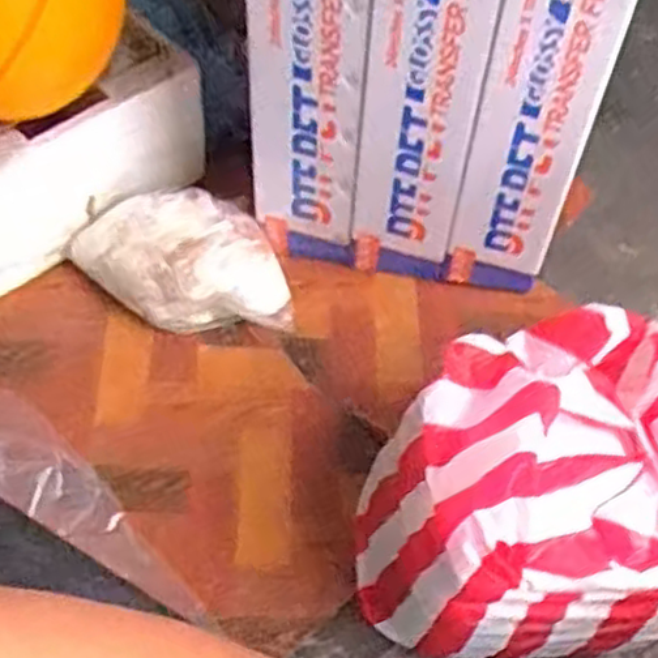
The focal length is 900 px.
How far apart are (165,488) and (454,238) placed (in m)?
0.606

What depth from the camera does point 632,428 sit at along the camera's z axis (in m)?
1.094

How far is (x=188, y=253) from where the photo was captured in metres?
1.416

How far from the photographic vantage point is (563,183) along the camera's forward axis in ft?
4.378

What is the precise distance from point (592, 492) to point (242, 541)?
20.69 inches

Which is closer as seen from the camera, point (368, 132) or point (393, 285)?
point (368, 132)

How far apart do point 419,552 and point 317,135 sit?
62.9 cm

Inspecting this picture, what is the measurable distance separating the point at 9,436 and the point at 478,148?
79.2 cm

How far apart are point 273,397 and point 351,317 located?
26.8cm

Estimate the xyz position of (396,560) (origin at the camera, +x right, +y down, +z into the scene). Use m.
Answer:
(0.086, 0.297, 1.131)

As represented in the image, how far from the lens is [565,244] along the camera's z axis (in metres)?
1.644

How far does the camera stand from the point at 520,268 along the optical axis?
1.497 metres

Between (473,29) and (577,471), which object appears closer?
(577,471)

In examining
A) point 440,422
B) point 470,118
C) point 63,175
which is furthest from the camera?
point 63,175

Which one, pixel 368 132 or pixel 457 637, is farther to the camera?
pixel 368 132

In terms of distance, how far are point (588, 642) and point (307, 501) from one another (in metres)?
0.447

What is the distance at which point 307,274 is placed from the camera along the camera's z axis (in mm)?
1591

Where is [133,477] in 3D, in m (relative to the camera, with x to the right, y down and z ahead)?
(-0.281, 0.216, 1.303)

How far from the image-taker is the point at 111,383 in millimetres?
1408

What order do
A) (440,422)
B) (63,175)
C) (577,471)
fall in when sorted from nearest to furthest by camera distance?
(577,471) → (440,422) → (63,175)

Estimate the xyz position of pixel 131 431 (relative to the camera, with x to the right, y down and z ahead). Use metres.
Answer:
(-0.302, 0.159, 1.384)

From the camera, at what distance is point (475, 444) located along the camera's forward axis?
40.68 inches

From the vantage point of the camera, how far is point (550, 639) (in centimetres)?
107.5
